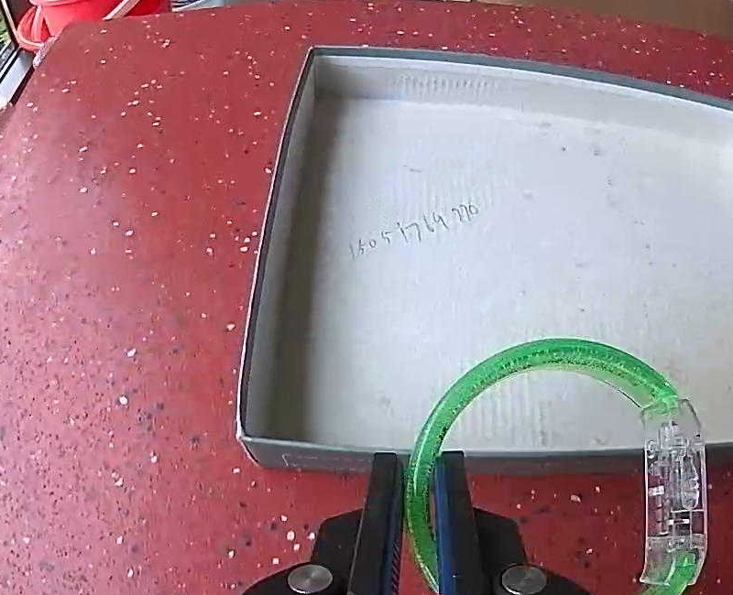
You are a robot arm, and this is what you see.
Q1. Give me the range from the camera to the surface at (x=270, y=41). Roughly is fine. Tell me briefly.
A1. 35 centimeters or so.

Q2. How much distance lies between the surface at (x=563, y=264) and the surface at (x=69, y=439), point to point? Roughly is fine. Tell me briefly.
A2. ~23 centimeters

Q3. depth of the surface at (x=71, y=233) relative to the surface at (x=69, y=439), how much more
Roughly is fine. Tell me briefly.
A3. Roughly 6 centimeters farther from the camera.

